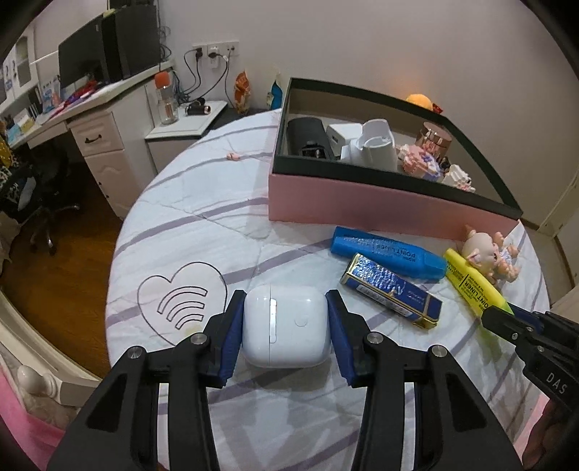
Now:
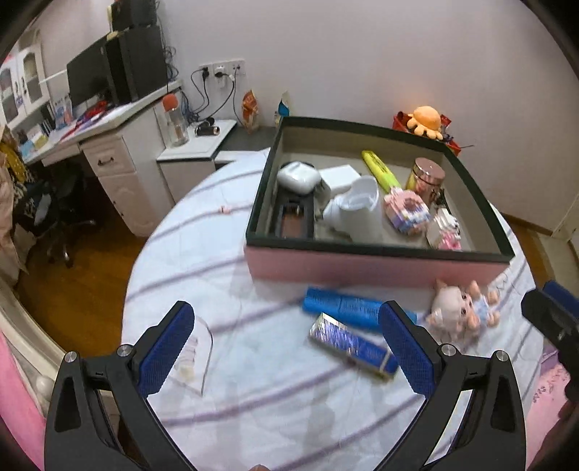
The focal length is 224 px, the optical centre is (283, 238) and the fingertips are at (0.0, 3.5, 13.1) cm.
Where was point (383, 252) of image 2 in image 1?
[411, 187]
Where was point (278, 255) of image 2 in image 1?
[306, 183]
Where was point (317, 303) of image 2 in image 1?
[348, 244]
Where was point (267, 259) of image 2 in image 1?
[293, 188]
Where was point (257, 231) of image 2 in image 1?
[284, 155]
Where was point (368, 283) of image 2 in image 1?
[396, 227]
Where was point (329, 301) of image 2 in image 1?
[362, 241]
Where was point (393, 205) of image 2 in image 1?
[406, 157]
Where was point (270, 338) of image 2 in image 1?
[298, 283]
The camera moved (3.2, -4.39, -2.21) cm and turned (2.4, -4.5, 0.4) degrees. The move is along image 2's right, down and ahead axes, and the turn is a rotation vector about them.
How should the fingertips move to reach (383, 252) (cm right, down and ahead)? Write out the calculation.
In image 1: (411, 187)
Lens distortion: too large to triangulate
Depth by eye ≈ 15.5 cm
Right of the camera ≈ 7.4 cm
Down from the camera ≈ 1.1 cm
Offset = (right, down, depth) − fingertips = (7.4, 1.1, 15.5) − (0.0, 3.5, 13.1) = (7.4, -2.4, 2.4) cm
Between the fingers? no
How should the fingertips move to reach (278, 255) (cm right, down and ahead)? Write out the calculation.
In image 1: (306, 183)
Lens distortion: small
Without the rotation = (306, 183) rotated by (-2.4, 4.5, -0.4) degrees = (323, 192)
Parallax in y = 192 − 255 = -63 px
Pixels from centre = 192 − 238 = -46 px
Depth = (focal length × move down − pixels from centre × move ahead) ÷ parallax = (224 × (-4.39) − (-46) × (-2.21)) ÷ (-63) = (-983.36 − 101.66) ÷ (-63) = -1085.02 ÷ (-63) = 17.2 cm
Right of the camera = (x − centre x) × depth ÷ focal length = (278 − 283) × 17.2 ÷ 224 = -0.4 cm
Down from the camera = (y − centre y) × depth ÷ focal length = (255 − 238) × 17.2 ÷ 224 = 1.3 cm
Offset = (right, down, depth) − fingertips = (-0.4, 1.3, 17.2) − (0.0, 3.5, 13.1) = (-0.4, -2.2, 4.1) cm
Between the fingers? no
